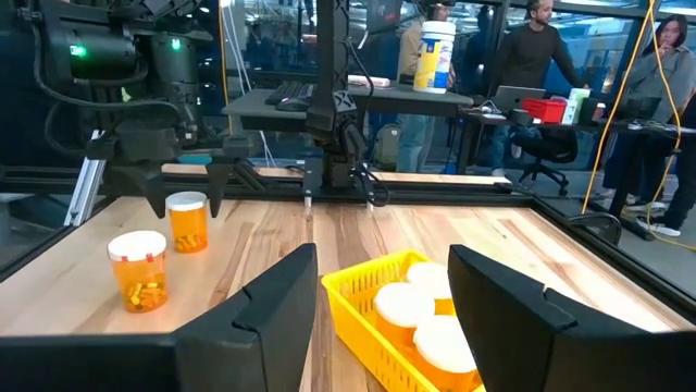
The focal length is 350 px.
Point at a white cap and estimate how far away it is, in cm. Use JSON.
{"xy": [405, 304], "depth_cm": 27.0}
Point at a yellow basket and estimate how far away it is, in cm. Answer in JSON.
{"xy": [353, 284], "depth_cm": 32.3}
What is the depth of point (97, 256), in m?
0.41
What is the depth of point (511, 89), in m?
2.33
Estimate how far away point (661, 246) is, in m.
2.35
